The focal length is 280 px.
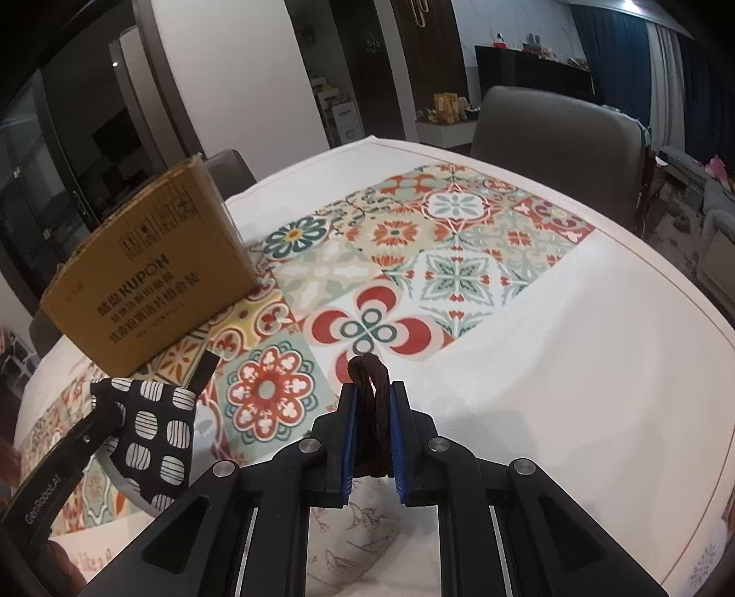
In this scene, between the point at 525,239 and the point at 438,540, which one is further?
the point at 525,239

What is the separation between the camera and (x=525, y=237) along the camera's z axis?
0.843 feet

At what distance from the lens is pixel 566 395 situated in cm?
15.1

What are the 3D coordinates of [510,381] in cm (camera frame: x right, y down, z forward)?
(9.1, 4.3, 16.8)

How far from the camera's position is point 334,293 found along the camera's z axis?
0.258 meters

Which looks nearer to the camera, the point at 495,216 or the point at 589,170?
the point at 495,216

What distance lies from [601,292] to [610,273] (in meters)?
0.037

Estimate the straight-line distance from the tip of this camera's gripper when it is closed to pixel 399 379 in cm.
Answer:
6.2

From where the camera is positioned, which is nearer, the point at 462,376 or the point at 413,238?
the point at 462,376

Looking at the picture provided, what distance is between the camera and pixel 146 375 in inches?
9.63

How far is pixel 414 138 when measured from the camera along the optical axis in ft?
7.579

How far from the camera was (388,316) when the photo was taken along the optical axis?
226mm

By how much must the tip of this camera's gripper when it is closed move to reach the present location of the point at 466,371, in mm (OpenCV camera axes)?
(63, 0, 52)

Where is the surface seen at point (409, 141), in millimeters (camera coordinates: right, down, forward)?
(376, -1734, 2410)

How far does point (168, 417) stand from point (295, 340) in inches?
4.81

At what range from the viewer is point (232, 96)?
883mm

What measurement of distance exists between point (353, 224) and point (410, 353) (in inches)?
7.89

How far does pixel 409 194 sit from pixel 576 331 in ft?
0.910

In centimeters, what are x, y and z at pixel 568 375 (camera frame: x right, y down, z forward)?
(13.6, 4.1, 15.9)

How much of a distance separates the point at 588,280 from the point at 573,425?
5.57 inches

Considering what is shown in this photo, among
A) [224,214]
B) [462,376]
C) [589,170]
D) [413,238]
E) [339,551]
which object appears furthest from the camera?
[589,170]

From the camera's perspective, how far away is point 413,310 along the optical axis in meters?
0.225

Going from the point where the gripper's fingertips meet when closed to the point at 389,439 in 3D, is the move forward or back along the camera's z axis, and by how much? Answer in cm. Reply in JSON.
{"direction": "back", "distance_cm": 3.1}

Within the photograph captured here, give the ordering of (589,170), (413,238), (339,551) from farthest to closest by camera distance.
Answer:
(589,170) > (413,238) > (339,551)

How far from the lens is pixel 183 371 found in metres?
0.236

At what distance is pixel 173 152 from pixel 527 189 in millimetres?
1576

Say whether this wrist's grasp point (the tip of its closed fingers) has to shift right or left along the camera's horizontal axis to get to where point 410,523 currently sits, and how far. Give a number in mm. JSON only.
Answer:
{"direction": "right", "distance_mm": 20}
